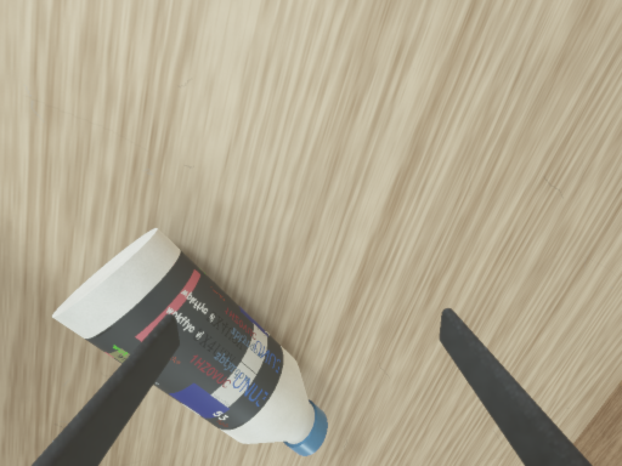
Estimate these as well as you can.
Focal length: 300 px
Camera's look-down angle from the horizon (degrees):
66
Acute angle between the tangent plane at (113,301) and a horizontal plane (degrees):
15
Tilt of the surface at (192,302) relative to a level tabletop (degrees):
55
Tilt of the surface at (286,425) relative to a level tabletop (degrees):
30
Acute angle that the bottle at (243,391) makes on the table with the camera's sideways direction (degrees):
55
